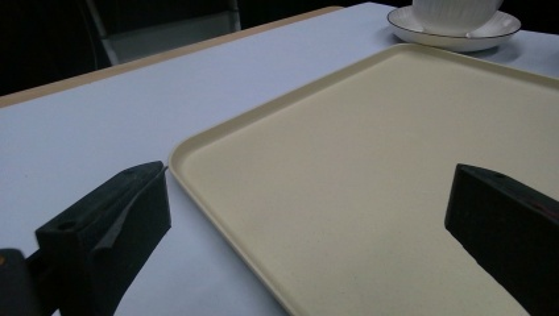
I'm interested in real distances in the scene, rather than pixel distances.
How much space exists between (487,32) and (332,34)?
0.750ft

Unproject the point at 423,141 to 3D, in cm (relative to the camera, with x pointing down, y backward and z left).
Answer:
(-1.5, -25.9, -13.1)

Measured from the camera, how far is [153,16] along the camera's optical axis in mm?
1507

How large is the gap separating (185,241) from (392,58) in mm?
362

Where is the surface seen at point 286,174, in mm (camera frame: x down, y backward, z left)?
(13, -232, -6)

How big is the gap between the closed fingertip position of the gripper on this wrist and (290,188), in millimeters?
108

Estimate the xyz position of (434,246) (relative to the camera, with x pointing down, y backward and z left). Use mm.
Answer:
(56, -179, -97)

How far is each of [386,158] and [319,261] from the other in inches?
4.51

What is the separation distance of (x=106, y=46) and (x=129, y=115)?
142.0 centimetres

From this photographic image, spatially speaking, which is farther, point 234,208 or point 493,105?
point 493,105

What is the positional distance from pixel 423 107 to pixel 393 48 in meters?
0.14

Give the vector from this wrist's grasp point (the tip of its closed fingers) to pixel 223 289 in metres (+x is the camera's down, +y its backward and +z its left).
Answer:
(0.068, -0.052, 0.042)

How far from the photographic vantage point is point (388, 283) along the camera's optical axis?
0.16m

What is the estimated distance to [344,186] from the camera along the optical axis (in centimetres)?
22.1

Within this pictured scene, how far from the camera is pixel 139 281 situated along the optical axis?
169mm

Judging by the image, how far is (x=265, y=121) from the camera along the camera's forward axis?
289 millimetres

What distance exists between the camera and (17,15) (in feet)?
4.04

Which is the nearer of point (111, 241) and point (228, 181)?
point (111, 241)

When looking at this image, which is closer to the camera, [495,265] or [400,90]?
[495,265]

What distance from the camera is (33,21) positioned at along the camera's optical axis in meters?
1.27

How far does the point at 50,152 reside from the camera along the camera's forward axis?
26.5cm

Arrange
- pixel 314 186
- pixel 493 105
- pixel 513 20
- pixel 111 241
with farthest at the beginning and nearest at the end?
pixel 513 20, pixel 493 105, pixel 314 186, pixel 111 241

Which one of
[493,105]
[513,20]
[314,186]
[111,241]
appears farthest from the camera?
[513,20]

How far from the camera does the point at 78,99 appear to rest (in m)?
0.34

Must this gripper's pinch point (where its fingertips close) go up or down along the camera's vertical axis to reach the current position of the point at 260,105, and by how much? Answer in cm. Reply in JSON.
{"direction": "up", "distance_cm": 6.1}

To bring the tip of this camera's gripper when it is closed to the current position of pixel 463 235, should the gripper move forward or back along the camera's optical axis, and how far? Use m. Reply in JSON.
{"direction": "back", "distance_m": 0.026}
